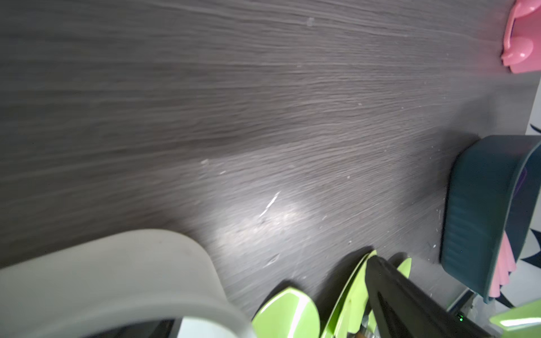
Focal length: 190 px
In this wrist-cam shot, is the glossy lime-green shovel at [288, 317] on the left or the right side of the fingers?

right

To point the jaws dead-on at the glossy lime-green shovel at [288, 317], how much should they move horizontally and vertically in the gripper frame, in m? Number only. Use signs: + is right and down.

[0.011, 0.097]

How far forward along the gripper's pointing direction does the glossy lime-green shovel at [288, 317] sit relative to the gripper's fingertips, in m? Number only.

0.027

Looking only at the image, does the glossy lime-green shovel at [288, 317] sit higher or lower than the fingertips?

lower

